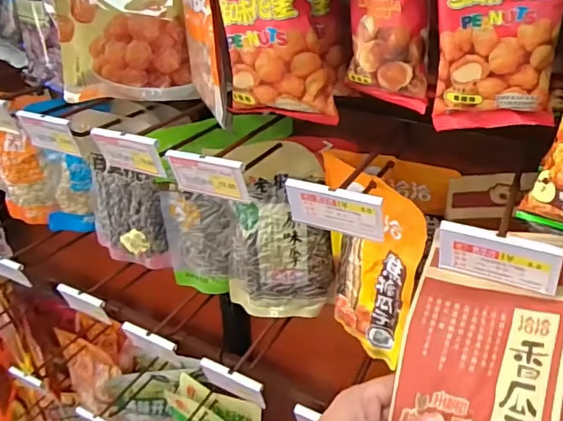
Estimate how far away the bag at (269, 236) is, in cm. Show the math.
Edges: (281, 141), (280, 318)
Real span ≈ 22.0 cm
Span in the image = √((281 − 280)² + (318 − 141)²) = 177 px
Focal length ≈ 500 px
Distance from the camera = focal length × real span ÷ span in the image = 500 × 22.0 ÷ 177 = 62.1 cm
